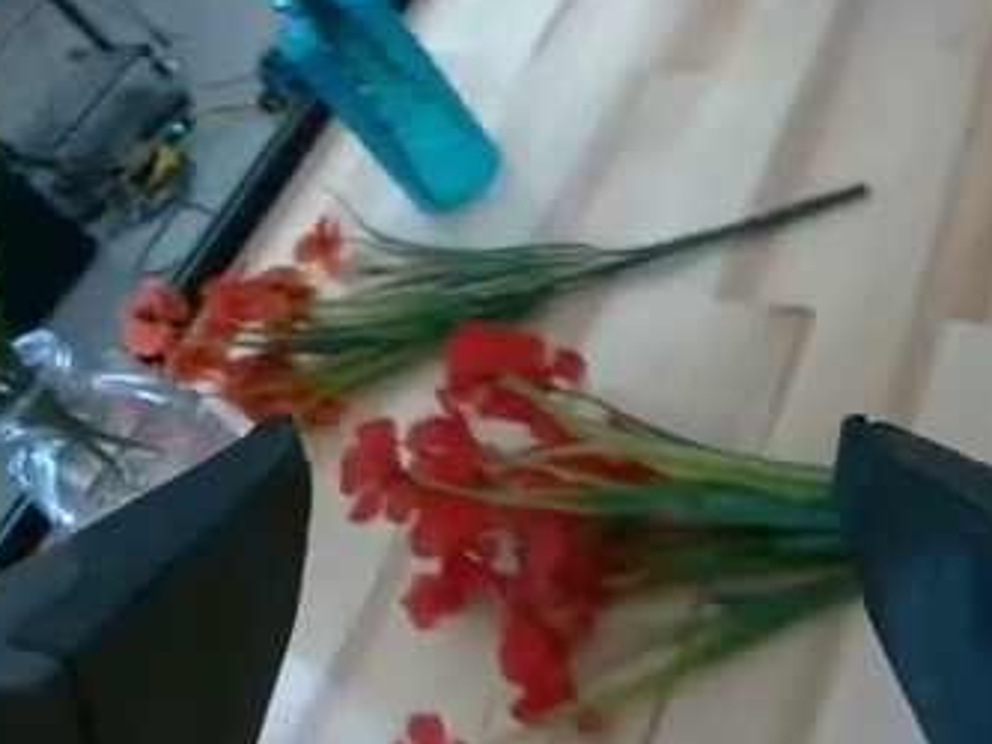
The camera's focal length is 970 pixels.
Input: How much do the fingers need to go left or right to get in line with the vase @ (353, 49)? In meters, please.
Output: 0.073 to the left
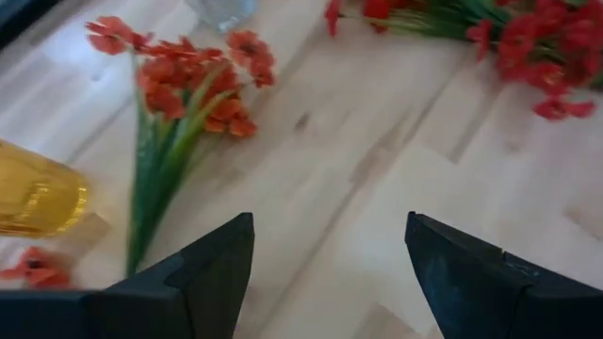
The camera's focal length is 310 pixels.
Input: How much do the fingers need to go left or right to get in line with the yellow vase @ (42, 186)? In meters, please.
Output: 0.200 to the left
